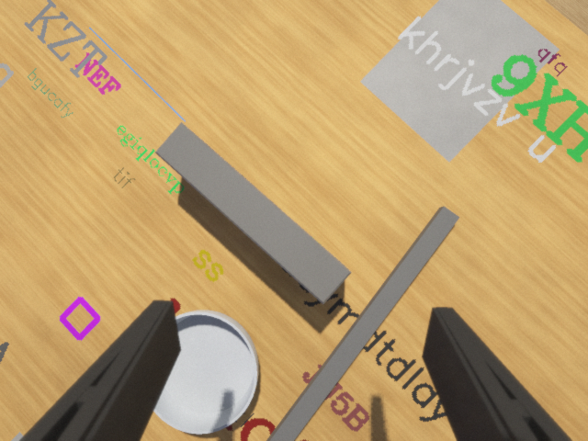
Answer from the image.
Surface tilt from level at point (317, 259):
0 degrees
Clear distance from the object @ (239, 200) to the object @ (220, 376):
1.5 inches
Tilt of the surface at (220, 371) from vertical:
90 degrees
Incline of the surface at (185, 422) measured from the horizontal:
85 degrees
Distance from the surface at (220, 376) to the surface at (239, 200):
3.6 inches
